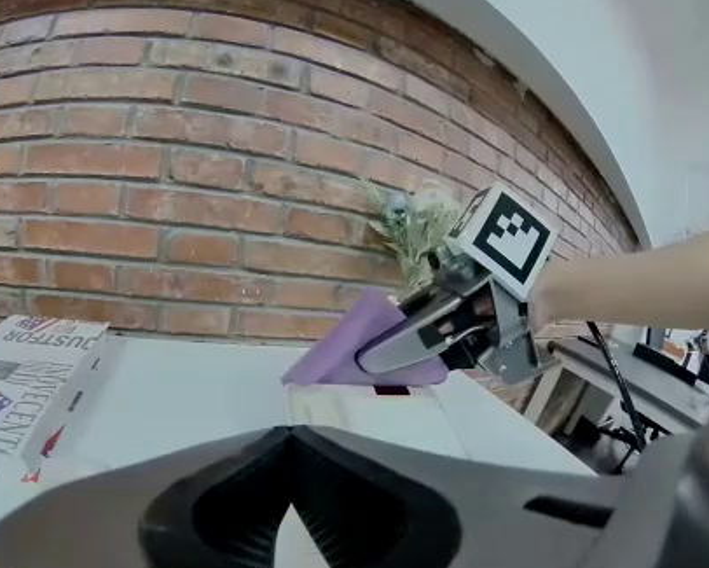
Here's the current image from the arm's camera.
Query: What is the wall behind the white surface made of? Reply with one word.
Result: Brick
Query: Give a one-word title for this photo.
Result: Bouquet
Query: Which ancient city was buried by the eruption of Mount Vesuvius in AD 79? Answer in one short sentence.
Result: The eruption buried the Roman city of Pompeii.
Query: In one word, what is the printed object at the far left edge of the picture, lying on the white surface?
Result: Book
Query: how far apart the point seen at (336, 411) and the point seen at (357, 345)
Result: 2.4 inches
